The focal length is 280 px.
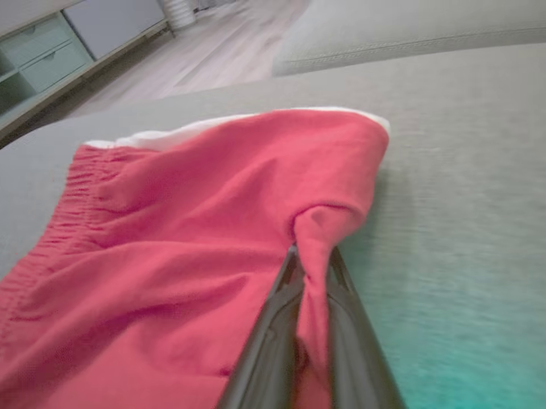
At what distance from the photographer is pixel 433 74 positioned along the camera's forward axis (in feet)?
0.688

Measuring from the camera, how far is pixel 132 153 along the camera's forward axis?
5.87 inches

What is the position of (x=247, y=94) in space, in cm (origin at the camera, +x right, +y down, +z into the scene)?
(-2.4, -10.8, 29.0)

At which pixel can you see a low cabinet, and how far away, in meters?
(13, 62), 1.672 meters

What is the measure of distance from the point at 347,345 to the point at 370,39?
18.57 inches

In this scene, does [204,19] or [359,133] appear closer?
[359,133]

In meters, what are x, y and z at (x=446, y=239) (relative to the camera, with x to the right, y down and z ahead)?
(0.071, 0.014, 0.107)

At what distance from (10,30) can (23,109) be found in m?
0.398

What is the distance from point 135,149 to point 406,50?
0.402m

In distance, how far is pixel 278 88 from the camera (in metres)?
0.278

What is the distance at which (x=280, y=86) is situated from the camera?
28.2cm

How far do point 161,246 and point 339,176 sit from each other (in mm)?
79

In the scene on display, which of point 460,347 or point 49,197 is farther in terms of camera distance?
point 49,197

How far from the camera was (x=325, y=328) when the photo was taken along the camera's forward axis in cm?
6.7

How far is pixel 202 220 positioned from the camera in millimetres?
129

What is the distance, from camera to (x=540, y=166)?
0.116 metres

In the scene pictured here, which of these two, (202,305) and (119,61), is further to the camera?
(119,61)

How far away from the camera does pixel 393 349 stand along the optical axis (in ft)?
0.287
